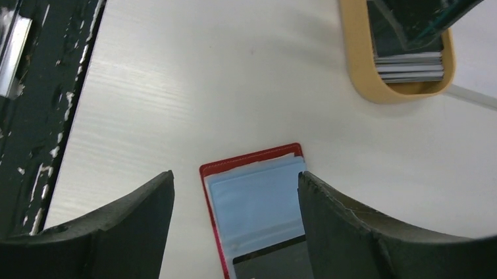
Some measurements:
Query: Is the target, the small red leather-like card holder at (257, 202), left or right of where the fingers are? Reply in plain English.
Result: Looks like right.
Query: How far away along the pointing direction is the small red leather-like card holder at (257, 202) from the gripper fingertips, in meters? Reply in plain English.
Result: About 0.046 m along the axis.
